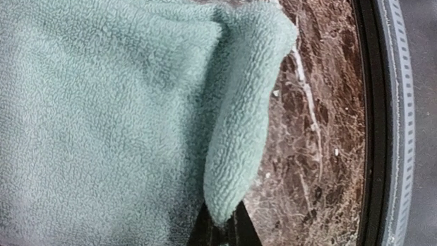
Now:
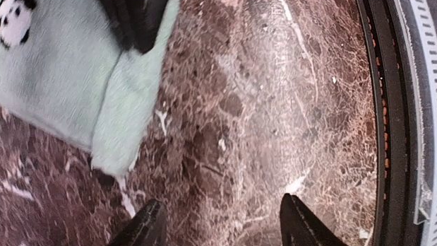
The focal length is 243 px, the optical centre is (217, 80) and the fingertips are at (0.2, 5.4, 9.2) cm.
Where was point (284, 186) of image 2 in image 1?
out of view
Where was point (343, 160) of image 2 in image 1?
[334, 231]
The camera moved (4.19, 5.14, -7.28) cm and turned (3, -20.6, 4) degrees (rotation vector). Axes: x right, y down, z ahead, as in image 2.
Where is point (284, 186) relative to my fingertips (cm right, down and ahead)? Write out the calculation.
Same point in image 1: out of view, so can't triangulate
Depth by eye ≈ 16.6 cm
Right of the camera ≈ 5.0 cm
Down from the camera ≈ 7.9 cm
Offset = (right, down, depth) - fingertips = (5.0, 7.9, 16.6) - (0.2, 5.4, 9.2) = (4.8, 2.5, 7.4) cm
Is that point where the fingertips would close? no
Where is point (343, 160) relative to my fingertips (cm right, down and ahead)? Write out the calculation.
Same point in image 1: (334, 231)
Lens distortion: too large to triangulate
Depth by eye ≈ 17.2 cm
Right of the camera ≈ 10.2 cm
Down from the camera ≈ 6.5 cm
Offset = (right, down, depth) - fingertips = (10.2, 6.5, 17.2) - (0.2, 5.4, 9.2) = (10.0, 1.1, 8.0) cm
Is that point where the fingertips would close? no
